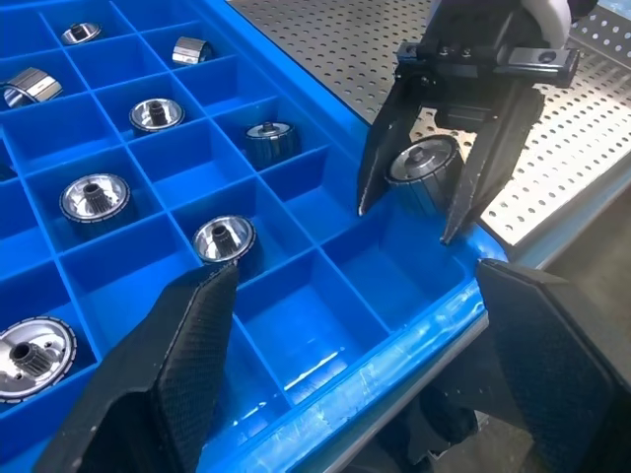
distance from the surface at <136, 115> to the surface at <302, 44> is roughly 217 millimeters
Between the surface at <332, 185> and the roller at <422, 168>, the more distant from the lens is the surface at <332, 185>.
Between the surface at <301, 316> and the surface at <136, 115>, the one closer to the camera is the surface at <301, 316>.
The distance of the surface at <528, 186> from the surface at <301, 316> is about 236 millimeters.
